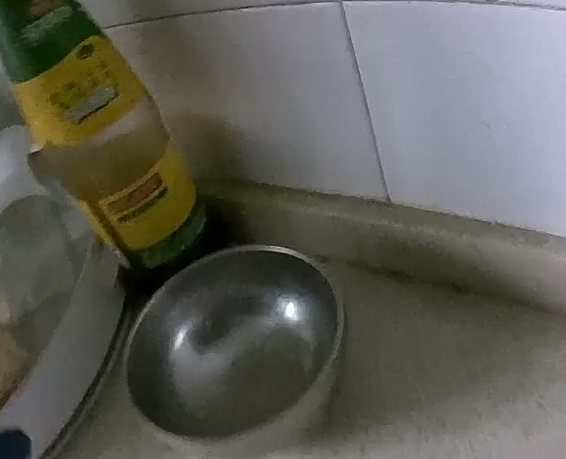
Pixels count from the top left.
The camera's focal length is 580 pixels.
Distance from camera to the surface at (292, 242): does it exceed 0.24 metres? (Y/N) Y
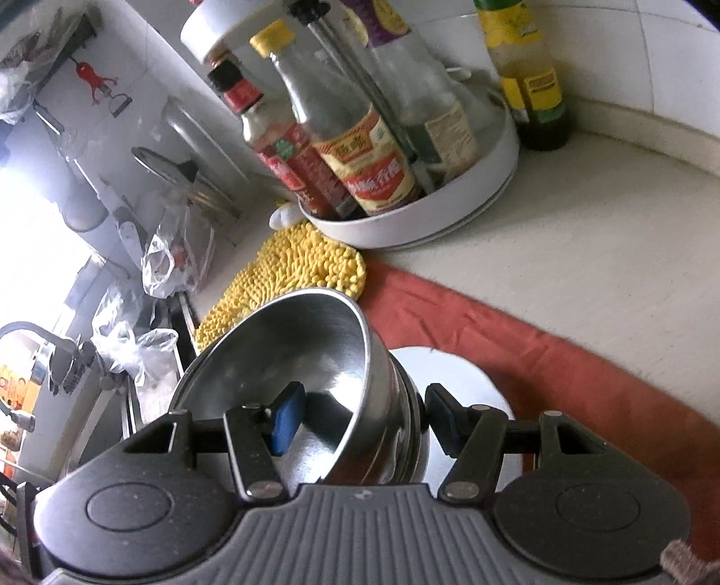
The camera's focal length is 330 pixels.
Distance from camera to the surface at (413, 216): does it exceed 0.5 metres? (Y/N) N
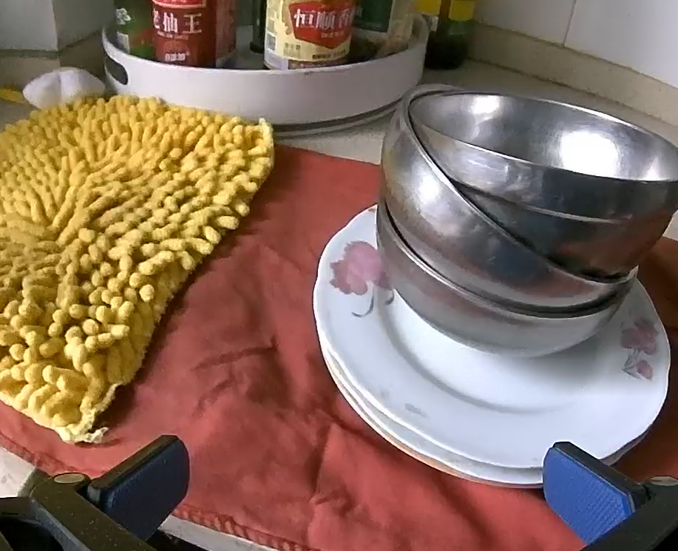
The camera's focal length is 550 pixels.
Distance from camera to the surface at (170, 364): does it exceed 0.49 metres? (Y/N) N
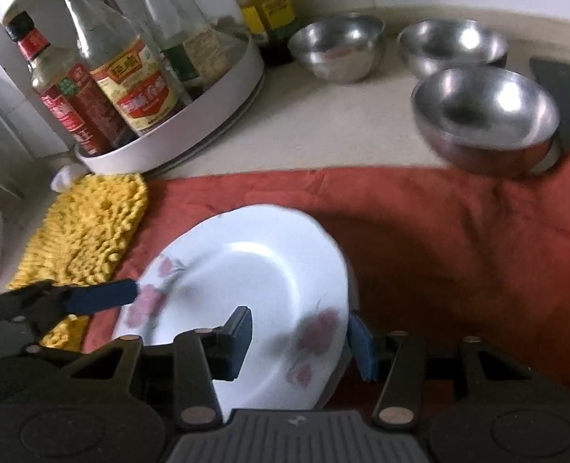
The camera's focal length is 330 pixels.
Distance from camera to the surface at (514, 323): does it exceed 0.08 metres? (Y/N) Y
